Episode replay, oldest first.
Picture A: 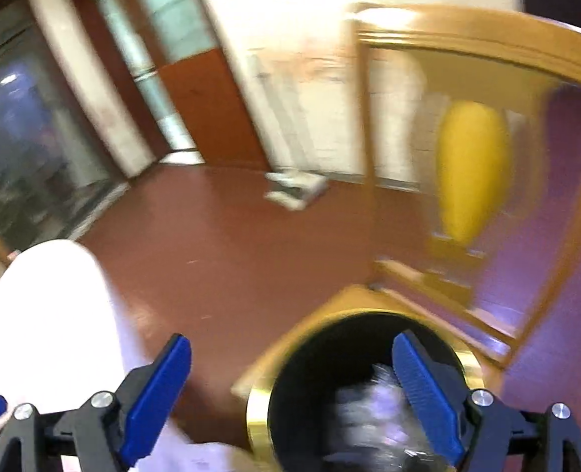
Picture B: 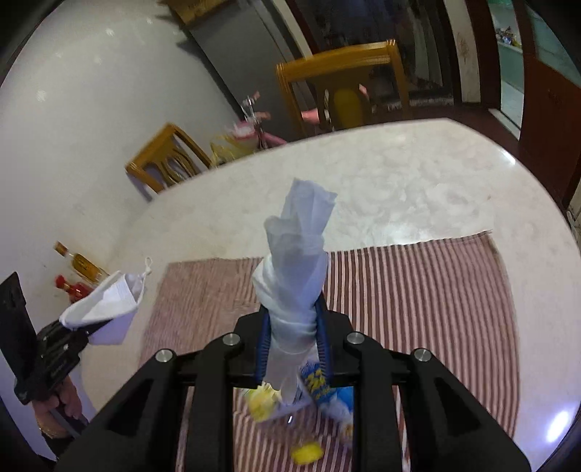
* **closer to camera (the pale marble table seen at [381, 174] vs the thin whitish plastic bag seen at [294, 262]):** thin whitish plastic bag
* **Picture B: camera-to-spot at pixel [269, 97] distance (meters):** 1.4
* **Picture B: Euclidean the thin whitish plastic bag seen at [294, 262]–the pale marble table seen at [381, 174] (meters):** 0.3
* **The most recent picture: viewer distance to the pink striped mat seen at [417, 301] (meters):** 0.2
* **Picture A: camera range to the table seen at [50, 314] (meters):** 0.3
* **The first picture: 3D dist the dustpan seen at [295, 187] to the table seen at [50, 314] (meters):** 1.4
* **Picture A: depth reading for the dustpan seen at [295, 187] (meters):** 1.6
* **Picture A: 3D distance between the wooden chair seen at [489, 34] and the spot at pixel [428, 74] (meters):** 0.1
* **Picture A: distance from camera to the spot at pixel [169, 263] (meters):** 1.6
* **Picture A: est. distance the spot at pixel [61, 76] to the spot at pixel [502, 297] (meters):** 3.3
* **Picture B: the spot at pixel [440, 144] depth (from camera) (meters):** 0.3
